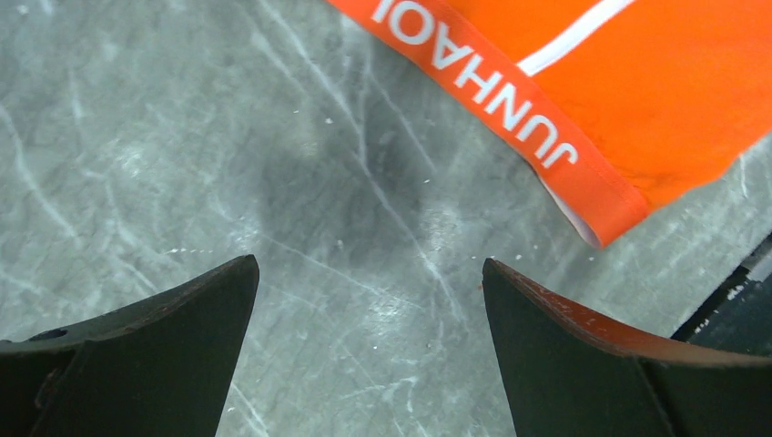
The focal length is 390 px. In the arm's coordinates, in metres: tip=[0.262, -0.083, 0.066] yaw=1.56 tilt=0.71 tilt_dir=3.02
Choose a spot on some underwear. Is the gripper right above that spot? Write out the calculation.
Underwear: at (617, 86)
Going straight down, the gripper lands at: (363, 233)
Gap right in the picture ~ 0.127 m
Gap up in the picture ~ 0.075 m
Picture right, in the arm's axes = (cos(yaw), sin(yaw)) = (cos(1.56), sin(1.56)) = (0.011, 1.000)
Picture up, in the arm's axes = (-sin(yaw), cos(yaw)) = (-1.000, 0.011)
Move = gap right * picture right + gap up * picture up = 0.127 * (0.011, 1.000) + 0.075 * (-1.000, 0.011) = (-0.074, 0.128) m
Goal = tip + move = (0.262, -0.083) + (-0.074, 0.128) = (0.188, 0.045) m
Length of the move = sqrt((-0.074)**2 + 0.128**2) = 0.148 m
Lined up (within 0.02 m)? 0.148 >= 0.02, so no
